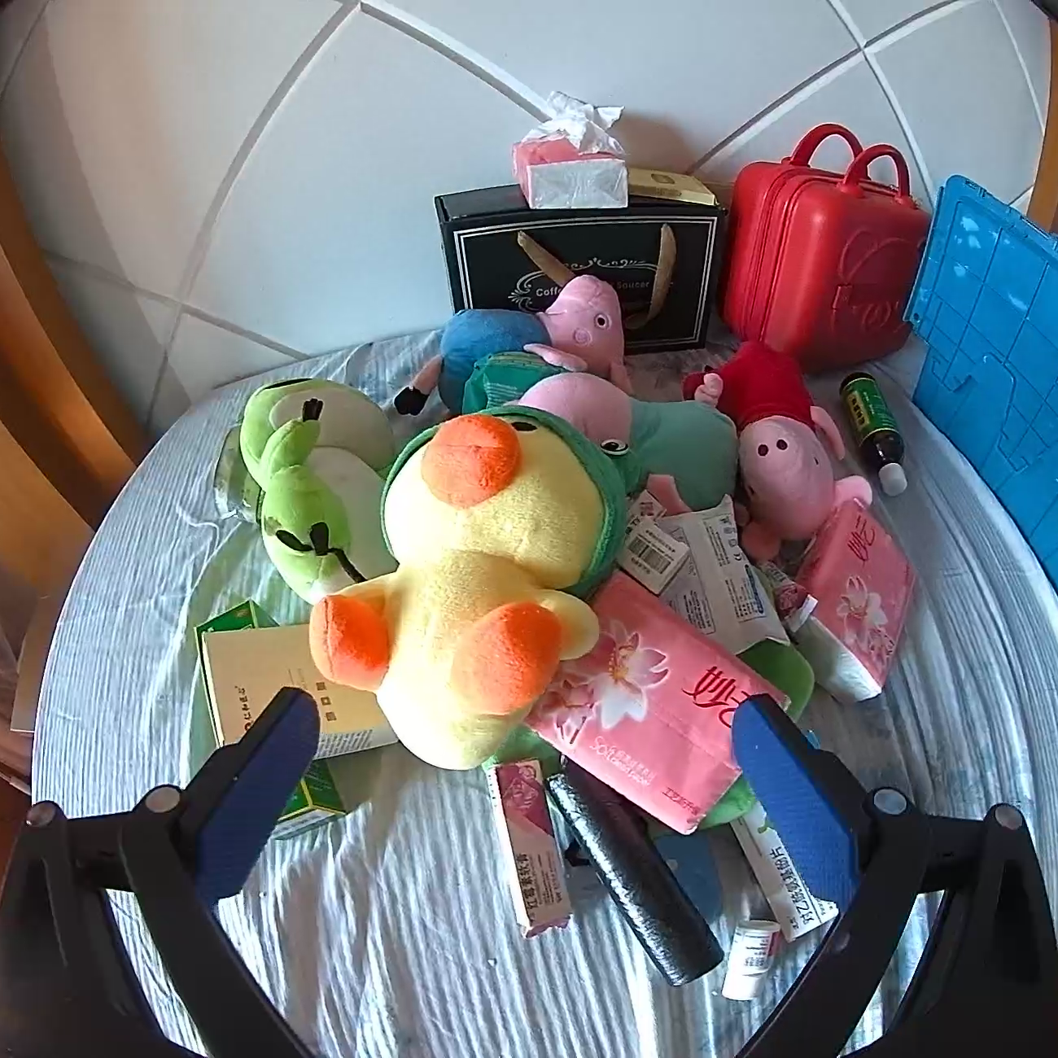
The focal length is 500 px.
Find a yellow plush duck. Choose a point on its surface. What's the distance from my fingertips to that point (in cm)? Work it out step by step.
Where the fingertips would meet: pixel (519, 681), depth ≈ 13.1 cm
Yellow plush duck: pixel (504, 509), depth ≈ 20.9 cm
Ahead = object depth − fingertip depth = 20.9 − 13.1 = 7.8 cm
Right of the fingertips ≈ -0.6 cm
Down from the fingertips ≈ -5.3 cm
Total distance = √(ahead² + right² + down²) = √(7.8² + (-0.6)² + (-5.3)²) = 9.4 cm
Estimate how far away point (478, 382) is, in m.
0.381
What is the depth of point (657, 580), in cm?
24.1
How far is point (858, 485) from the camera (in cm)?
31.4
